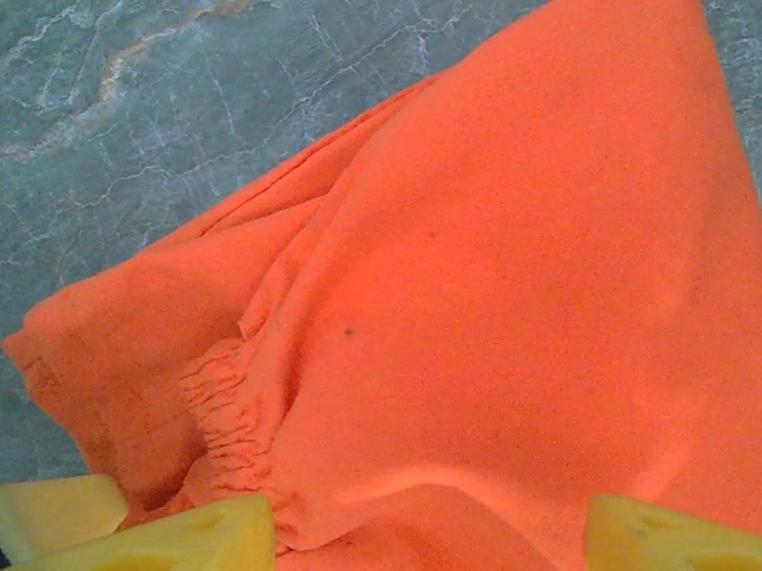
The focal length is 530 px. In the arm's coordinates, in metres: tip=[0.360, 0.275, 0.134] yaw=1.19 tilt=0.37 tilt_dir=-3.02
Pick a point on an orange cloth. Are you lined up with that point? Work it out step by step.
Orange cloth: pixel (532, 299)
Where the gripper would land: (485, 375)
Gap right in the picture ≈ 0.017 m
Gap up in the picture ≈ 0.033 m
Picture right, in the arm's axes = (cos(yaw), sin(yaw)) = (cos(1.19), sin(1.19)) = (0.372, 0.928)
Picture up, in the arm's axes = (-sin(yaw), cos(yaw)) = (-0.928, 0.372)
Move = gap right × picture right + gap up × picture up = 0.017 × (0.372, 0.928) + 0.033 × (-0.928, 0.372) = (-0.024, 0.028) m
New position = tip + move = (0.360, 0.275) + (-0.024, 0.028) = (0.336, 0.303) m
Length of the move = √((-0.024)² + 0.028²) = 0.037 m
Lined up (within 0.02 m)? 0.037 ≥ 0.02, so no
